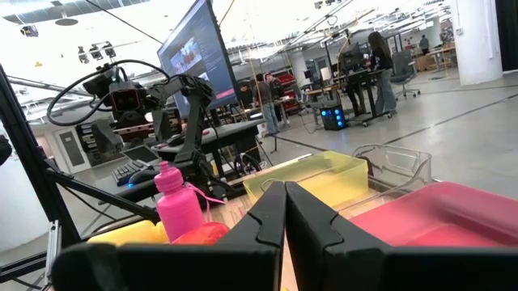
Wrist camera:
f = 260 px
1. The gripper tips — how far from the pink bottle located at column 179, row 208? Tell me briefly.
approx 35.8 centimetres
